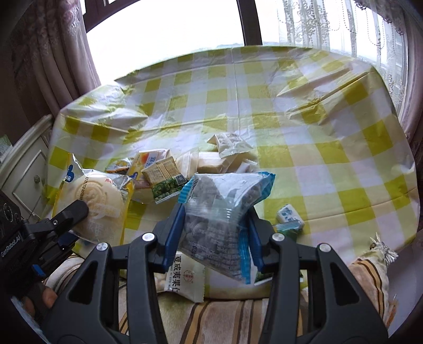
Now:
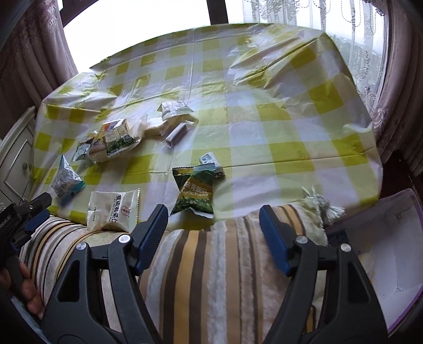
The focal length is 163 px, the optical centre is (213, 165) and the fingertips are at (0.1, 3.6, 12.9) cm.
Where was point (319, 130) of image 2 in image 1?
[373, 173]
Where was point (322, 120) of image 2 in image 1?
[375, 162]
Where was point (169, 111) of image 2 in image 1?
[227, 147]
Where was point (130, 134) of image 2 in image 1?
[183, 174]
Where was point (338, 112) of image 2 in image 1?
[388, 154]
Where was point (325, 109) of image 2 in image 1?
[377, 150]
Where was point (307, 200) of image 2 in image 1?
[377, 252]
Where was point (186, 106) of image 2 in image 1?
[244, 141]
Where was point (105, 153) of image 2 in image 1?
[148, 195]
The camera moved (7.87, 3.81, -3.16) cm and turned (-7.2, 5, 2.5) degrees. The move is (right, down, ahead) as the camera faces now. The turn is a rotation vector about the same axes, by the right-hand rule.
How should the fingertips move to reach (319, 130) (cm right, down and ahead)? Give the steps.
Match in image 1: (373, 173)
Lens distortion: too large to triangulate
Depth by eye ≈ 22.8 cm
Right of the camera ≈ 17.7 cm
Down from the camera ≈ -5.9 cm
From the fingertips = (right, down, depth) − fingertips = (17.7, -5.9, 22.8) − (0.1, 3.6, 12.9) = (17.6, -9.5, 9.9) cm
Is that point where the fingertips would close? no
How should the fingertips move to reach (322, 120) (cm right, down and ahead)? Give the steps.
Match in image 1: (375, 162)
Lens distortion: too large to triangulate
Depth by eye ≈ 23.3 cm
Right of the camera ≈ 19.1 cm
Down from the camera ≈ -7.9 cm
From the fingertips = (right, down, depth) − fingertips = (19.1, -7.9, 23.3) − (0.1, 3.6, 12.9) = (19.0, -11.5, 10.4) cm
Is that point where the fingertips would close? no
